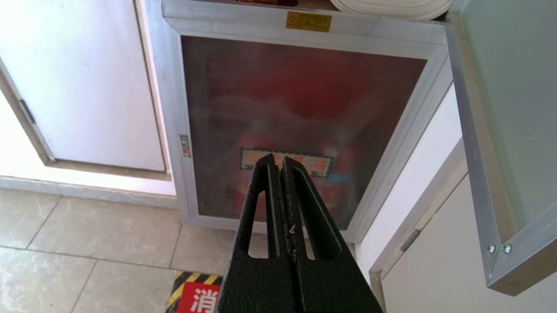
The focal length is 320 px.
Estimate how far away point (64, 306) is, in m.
1.14
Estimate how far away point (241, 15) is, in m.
0.67
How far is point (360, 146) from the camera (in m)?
0.89
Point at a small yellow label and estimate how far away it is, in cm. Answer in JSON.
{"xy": [303, 20], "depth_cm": 66.2}
